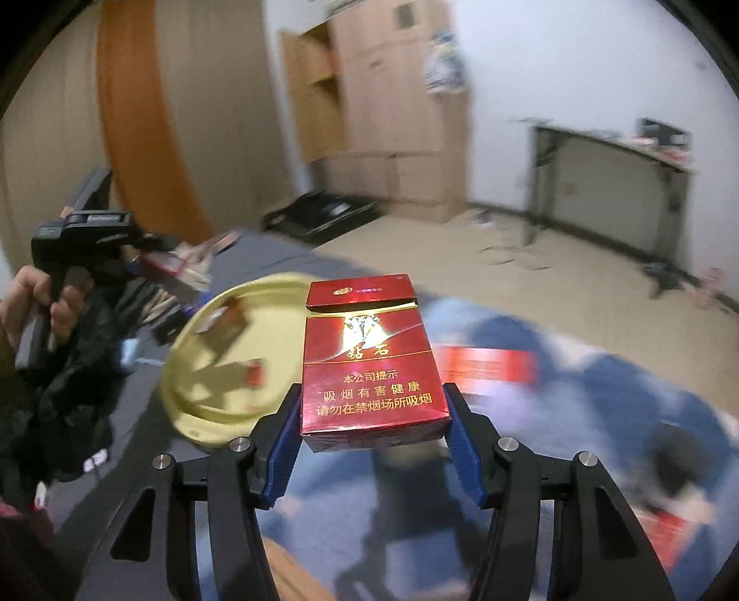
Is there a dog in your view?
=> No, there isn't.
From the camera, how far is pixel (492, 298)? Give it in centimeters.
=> 127
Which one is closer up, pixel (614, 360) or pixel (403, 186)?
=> pixel (614, 360)
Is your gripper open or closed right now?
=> It is closed around an object, with the jaws held apart by what they are gripping.
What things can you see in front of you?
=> I can see a red cigarette box, a yellow basin with items in it, a blue and white cloth, a hand holding another gripper, a wooden cabinet and a table by the wall.
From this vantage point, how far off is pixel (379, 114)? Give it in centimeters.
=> 159
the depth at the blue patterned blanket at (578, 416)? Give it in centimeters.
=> 23
